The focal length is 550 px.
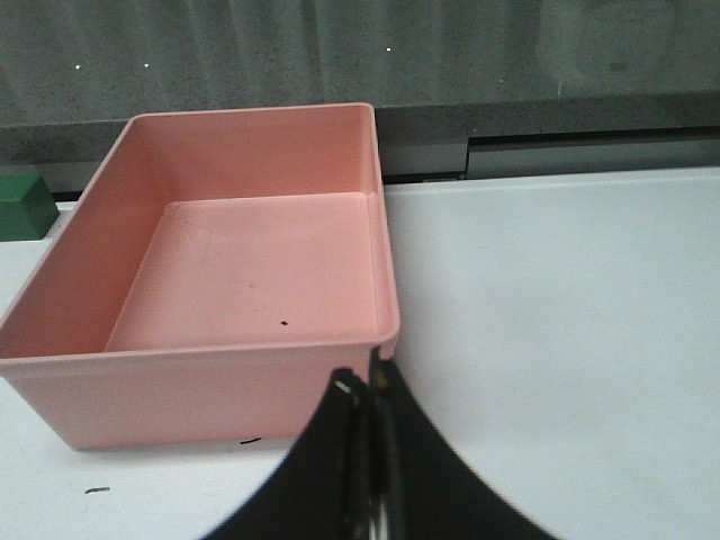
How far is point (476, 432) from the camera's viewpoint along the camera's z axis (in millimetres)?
378

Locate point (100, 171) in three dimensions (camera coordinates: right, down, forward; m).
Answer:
(-0.212, -0.071, 0.463)

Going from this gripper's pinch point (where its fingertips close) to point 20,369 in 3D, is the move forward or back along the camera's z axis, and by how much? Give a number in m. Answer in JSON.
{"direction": "forward", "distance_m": 0.196}

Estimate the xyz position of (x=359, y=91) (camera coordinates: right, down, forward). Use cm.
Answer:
(0.3, -17.7, 59.3)

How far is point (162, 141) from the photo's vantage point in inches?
21.94

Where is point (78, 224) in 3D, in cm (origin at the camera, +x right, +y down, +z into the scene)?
(-20.9, -2.4, 41.9)

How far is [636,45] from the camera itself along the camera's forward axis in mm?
659

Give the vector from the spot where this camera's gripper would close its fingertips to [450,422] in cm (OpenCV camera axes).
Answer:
(6.2, 8.2, 26.8)

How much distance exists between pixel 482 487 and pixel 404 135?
1.767 feet

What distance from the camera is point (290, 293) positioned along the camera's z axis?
19.04 inches

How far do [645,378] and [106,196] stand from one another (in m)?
0.446

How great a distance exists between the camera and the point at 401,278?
1.633 feet

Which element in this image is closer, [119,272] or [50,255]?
[50,255]

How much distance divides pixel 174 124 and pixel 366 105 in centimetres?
18.9

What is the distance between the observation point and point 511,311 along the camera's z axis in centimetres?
46.2

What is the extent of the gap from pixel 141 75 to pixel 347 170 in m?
0.261

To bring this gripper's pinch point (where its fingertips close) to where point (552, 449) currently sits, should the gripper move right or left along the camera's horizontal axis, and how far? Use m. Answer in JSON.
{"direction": "right", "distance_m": 0.126}

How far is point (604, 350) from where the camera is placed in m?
0.428

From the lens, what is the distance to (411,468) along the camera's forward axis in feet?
0.249

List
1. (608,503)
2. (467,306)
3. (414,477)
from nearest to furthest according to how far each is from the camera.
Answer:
(414,477) < (608,503) < (467,306)

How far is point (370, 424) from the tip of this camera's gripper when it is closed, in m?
0.024

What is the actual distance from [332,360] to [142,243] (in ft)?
0.957

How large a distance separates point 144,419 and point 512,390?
0.826ft

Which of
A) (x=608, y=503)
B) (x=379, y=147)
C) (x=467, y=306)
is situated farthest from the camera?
(x=379, y=147)

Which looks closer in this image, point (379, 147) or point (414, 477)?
point (414, 477)

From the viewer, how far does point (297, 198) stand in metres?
0.596
